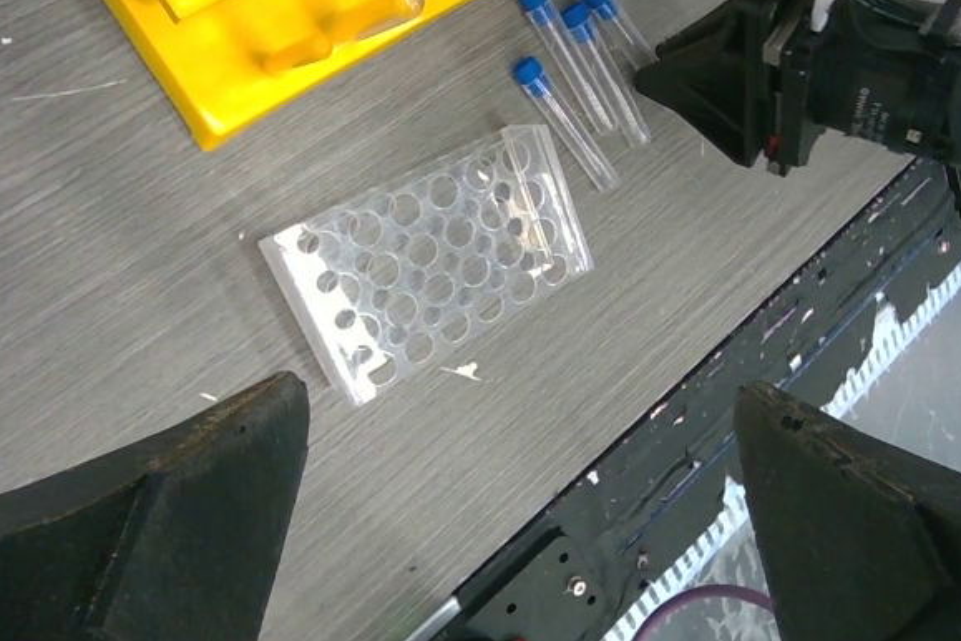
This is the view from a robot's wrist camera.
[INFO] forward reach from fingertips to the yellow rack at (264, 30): 175 mm
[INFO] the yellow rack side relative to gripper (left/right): left
